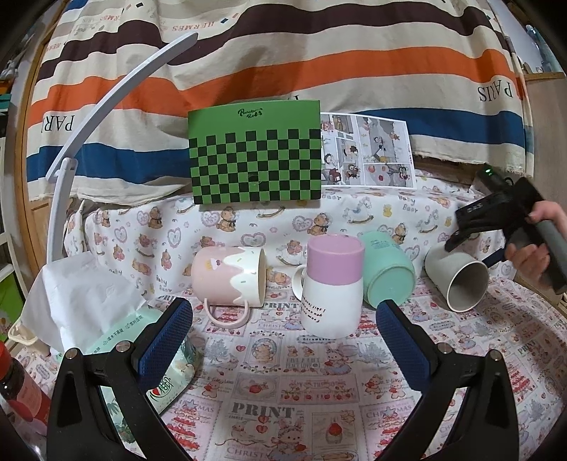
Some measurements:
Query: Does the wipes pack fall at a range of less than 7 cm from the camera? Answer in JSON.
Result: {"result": false}
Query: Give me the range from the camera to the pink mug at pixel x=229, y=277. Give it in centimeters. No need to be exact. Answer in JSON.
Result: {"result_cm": 26}
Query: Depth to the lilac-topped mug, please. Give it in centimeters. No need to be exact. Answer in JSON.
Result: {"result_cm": 21}
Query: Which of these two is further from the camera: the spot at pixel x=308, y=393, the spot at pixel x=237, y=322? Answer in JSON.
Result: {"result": "spot at pixel x=237, y=322"}
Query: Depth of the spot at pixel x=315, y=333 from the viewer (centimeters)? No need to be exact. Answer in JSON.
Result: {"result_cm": 24}
